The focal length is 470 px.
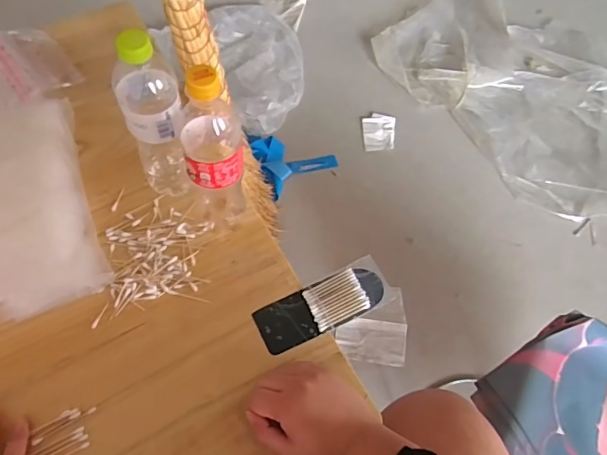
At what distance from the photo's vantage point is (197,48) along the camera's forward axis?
502 mm

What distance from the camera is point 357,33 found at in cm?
143.1

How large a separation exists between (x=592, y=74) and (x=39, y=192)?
1.35 metres

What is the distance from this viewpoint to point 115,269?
1.840 ft

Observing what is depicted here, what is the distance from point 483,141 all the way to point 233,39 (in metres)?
0.76

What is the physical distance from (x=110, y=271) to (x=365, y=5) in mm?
1239

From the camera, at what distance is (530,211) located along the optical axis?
119.7 centimetres

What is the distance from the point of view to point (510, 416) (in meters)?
0.60

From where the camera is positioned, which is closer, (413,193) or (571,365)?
(571,365)

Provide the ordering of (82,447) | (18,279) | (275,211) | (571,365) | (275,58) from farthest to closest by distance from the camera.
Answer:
(275,58)
(275,211)
(571,365)
(18,279)
(82,447)

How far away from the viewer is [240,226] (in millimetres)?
611

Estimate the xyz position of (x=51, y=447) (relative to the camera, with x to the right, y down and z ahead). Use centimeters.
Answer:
(-26.4, 23.0, 46.6)

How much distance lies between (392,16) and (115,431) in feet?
4.51

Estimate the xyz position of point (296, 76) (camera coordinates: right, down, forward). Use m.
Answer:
(-0.023, -0.418, 1.365)

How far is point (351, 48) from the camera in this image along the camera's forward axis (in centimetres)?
141.3

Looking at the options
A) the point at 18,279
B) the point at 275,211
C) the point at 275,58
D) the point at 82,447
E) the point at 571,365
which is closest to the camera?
the point at 82,447

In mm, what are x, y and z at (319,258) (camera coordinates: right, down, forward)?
(38, 79, 1143)

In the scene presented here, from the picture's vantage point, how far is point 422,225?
3.861 feet

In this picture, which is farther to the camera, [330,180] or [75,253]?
[330,180]

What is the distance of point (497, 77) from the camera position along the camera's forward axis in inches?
52.51

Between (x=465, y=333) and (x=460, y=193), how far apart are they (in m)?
0.35

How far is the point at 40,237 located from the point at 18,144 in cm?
11.8

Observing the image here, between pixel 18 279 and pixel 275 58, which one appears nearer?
pixel 18 279
